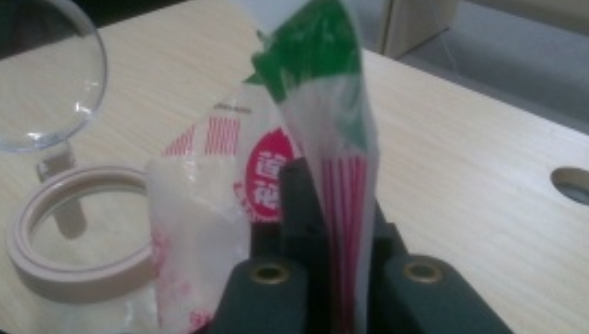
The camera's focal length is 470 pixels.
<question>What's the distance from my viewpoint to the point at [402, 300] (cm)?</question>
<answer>~6.6 cm</answer>
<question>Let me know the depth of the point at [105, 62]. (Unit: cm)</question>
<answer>~23.9 cm</answer>
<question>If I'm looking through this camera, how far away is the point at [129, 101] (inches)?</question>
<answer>~18.2 in</answer>
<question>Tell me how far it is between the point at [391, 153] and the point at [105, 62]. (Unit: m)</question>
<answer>~0.260 m</answer>
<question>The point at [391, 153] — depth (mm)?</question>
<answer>~420 mm</answer>
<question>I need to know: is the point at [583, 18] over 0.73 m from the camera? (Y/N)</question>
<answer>Y</answer>
